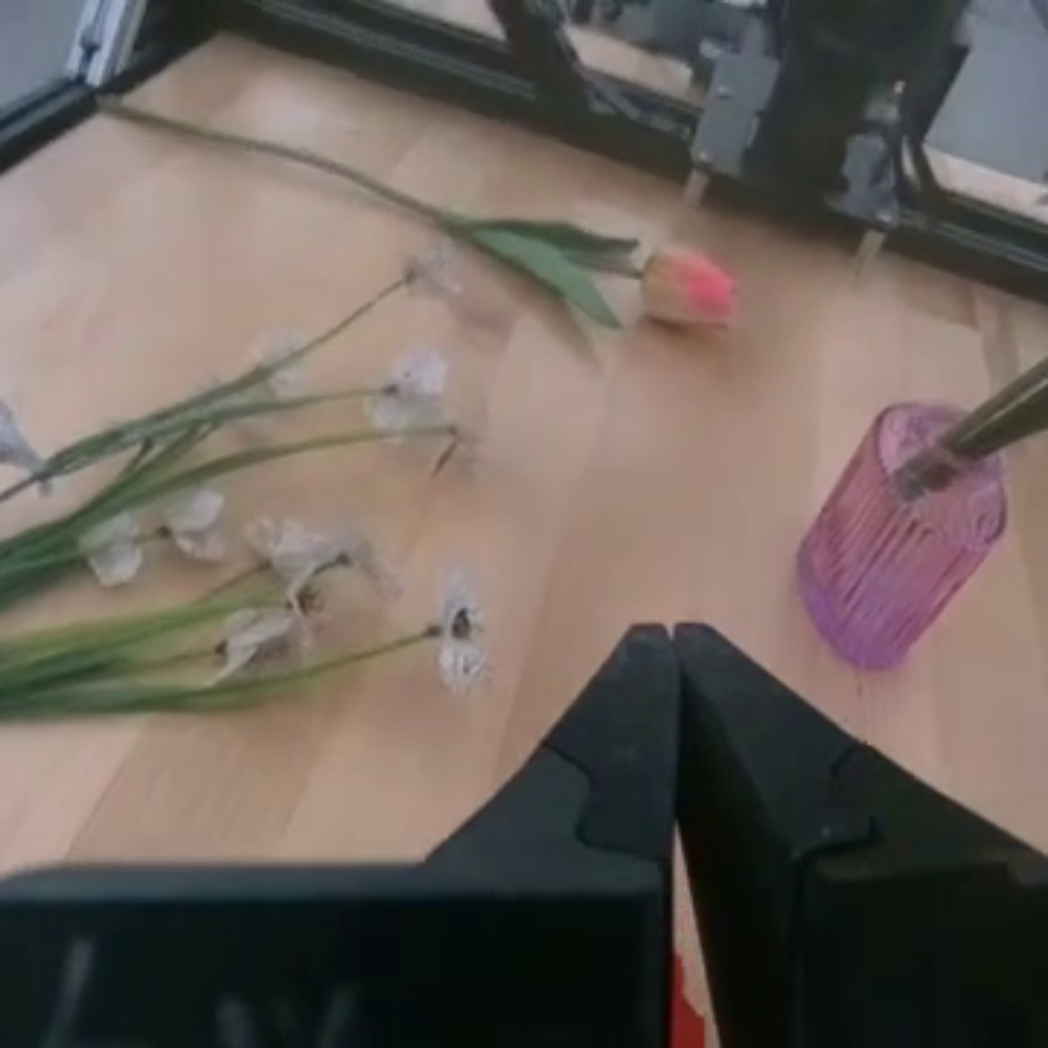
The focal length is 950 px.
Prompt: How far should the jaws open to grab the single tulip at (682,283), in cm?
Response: 4.3 cm.

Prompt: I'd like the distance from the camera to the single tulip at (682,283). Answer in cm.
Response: 43.1 cm.

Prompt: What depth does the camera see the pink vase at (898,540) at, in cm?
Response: 28.7 cm.

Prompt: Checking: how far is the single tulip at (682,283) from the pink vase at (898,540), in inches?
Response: 7.5 in.

